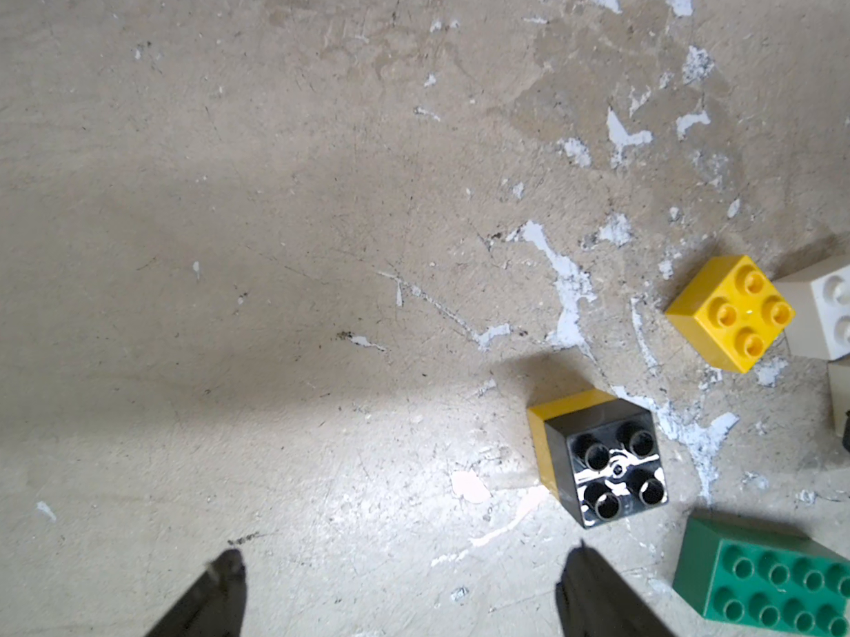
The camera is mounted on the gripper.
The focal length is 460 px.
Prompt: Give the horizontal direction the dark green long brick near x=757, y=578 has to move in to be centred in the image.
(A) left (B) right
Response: A

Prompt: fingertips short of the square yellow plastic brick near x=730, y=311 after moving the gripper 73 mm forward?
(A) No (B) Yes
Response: B

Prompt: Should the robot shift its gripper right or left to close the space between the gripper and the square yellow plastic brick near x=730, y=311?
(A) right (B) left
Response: A

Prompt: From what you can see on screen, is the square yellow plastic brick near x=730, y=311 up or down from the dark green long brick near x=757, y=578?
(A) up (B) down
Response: A

